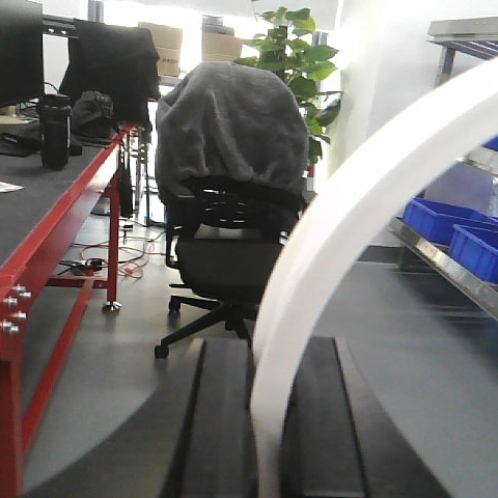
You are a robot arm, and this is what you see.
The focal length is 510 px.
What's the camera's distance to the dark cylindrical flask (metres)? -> 1.43 m
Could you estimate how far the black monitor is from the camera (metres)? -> 1.48 m
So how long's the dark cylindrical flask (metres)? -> 0.21 m
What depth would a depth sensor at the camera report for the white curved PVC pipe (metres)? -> 0.07 m
